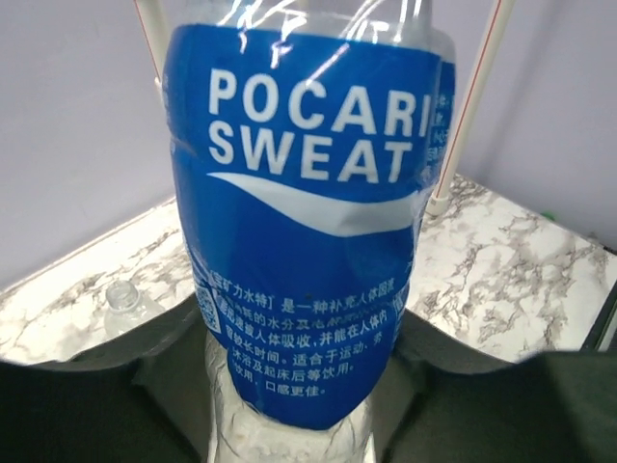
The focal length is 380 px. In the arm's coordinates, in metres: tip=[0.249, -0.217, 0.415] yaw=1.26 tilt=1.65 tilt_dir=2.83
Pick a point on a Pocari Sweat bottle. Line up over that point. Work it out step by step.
Pocari Sweat bottle: pixel (301, 101)
Spot straight below the gripper: below the picture
Offset right in the picture ≈ 0.005 m
Offset up in the picture ≈ -0.034 m, after correcting for the viewing angle (in raw pixels, the point is above the landing spot)
Picture right, in the arm's axes = (cos(yaw), sin(yaw)) = (cos(1.26), sin(1.26)) = (0.306, 0.952)
Picture up, in the arm's axes = (-sin(yaw), cos(yaw)) = (-0.952, 0.306)
Move = offset right × picture right + offset up × picture up = 0.005 × (0.306, 0.952) + (-0.034) × (-0.952, 0.306) = (0.034, -0.006) m
Goal = tip + move = (0.249, -0.217) + (0.034, -0.006) = (0.283, -0.223) m
Distance to move = √(0.034² + (-0.006)²) = 0.035 m
Already lined up (within 0.02 m)? 0.035 ≥ 0.02, so no
